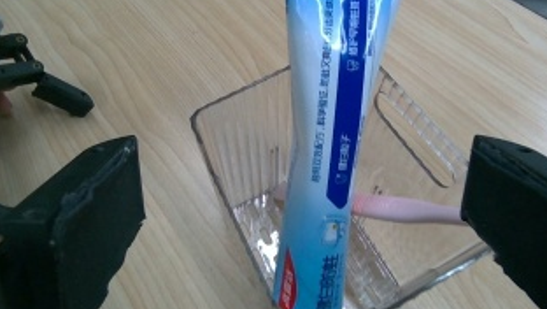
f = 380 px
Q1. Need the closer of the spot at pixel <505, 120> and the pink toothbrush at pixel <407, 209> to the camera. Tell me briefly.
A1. Closer: the pink toothbrush at pixel <407, 209>

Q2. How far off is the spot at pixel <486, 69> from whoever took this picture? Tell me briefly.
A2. Roughly 0.334 m.

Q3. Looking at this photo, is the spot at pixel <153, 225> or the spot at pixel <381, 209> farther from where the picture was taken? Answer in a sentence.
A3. The spot at pixel <153, 225> is deeper.

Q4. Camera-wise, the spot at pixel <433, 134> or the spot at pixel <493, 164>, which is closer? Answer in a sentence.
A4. The spot at pixel <493, 164> is the nearer one.

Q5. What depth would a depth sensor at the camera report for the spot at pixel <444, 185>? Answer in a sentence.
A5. I'd say 0.169 m.

